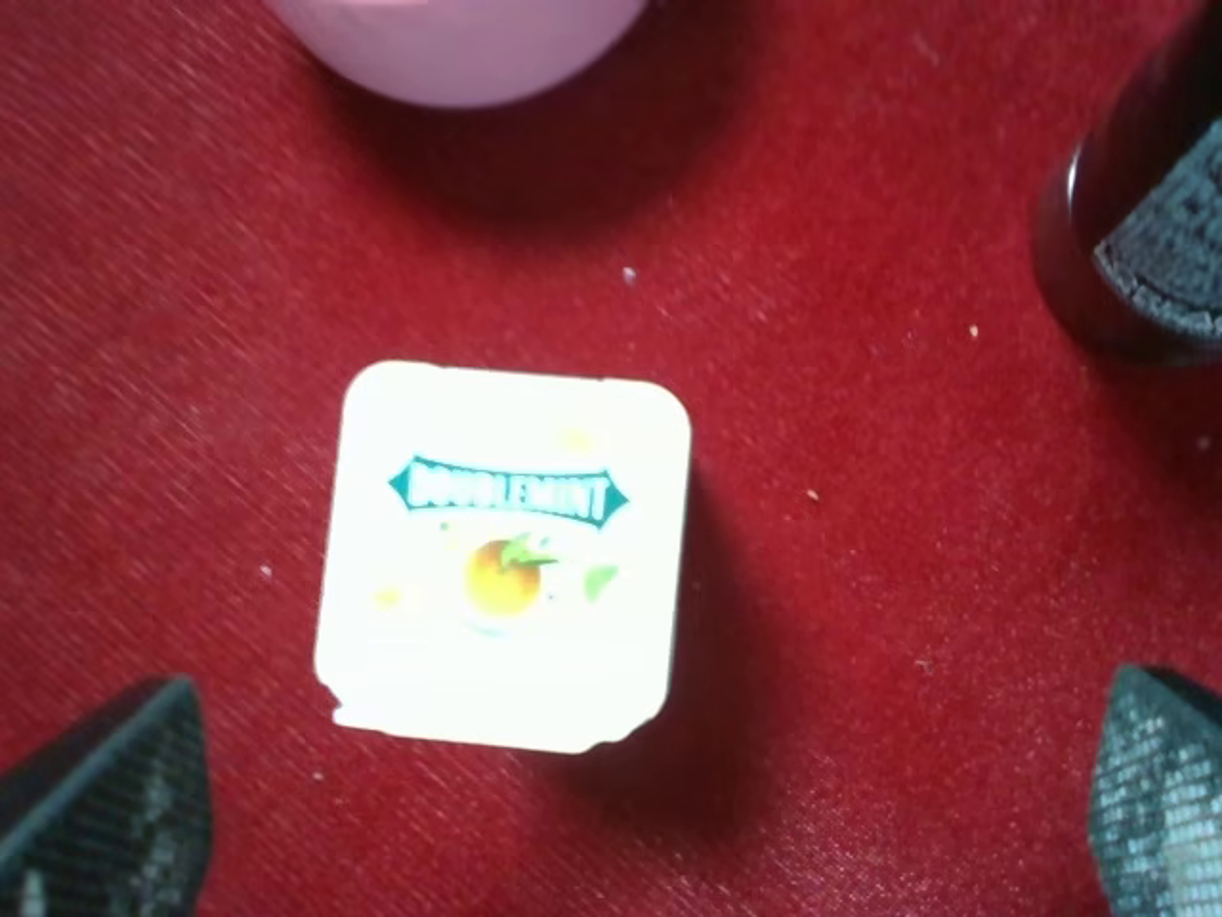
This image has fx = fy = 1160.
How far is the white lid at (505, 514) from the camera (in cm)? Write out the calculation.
Real span ≈ 4.2 cm
Edges: (485, 744), (518, 375)
Span in the image = √((518 - 485)² + (744 - 375)²) = 370 px
Depth = focal length · real span / span in the image = 1160 · 4.2 / 370 = 13.2 cm
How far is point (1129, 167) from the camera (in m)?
0.151
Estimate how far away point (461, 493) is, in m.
0.135
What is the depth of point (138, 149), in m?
0.222
